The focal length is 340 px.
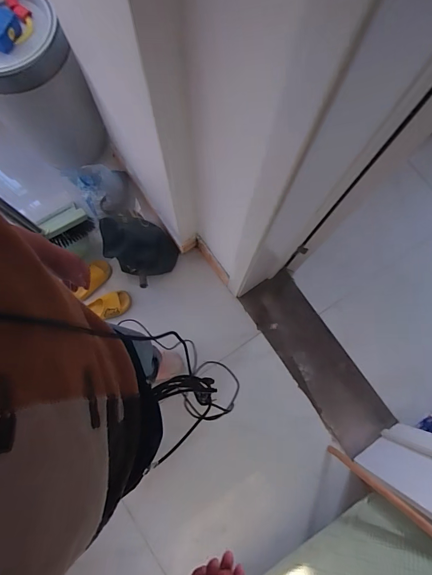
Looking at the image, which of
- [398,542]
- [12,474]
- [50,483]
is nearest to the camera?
[12,474]

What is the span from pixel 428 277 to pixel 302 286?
0.563 m

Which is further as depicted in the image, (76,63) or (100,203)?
(100,203)

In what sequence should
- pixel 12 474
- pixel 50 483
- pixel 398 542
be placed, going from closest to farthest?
pixel 12 474 → pixel 50 483 → pixel 398 542

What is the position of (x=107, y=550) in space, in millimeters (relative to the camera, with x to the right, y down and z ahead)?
(-370, 896, 1164)

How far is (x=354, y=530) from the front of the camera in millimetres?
1033

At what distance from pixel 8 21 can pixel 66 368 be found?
1.113m

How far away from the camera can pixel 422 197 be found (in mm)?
1428

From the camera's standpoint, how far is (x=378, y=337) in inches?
57.95

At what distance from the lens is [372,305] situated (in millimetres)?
1486

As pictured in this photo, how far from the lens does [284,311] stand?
140.4cm

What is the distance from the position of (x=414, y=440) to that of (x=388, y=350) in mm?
406

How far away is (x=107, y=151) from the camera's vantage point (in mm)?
1387

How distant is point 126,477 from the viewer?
39.8 centimetres

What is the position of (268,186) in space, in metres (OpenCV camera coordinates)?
(0.141, -0.271, 0.917)

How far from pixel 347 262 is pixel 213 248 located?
23.75 inches

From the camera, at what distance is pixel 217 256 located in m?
1.295

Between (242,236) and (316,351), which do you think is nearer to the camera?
(242,236)

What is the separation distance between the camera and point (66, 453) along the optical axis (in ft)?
0.864

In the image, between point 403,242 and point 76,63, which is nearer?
point 76,63

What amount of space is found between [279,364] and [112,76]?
3.782 ft

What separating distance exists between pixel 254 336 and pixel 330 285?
15.83 inches

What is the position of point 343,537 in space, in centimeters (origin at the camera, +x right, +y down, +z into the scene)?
(38.6, 75.6, 103.5)
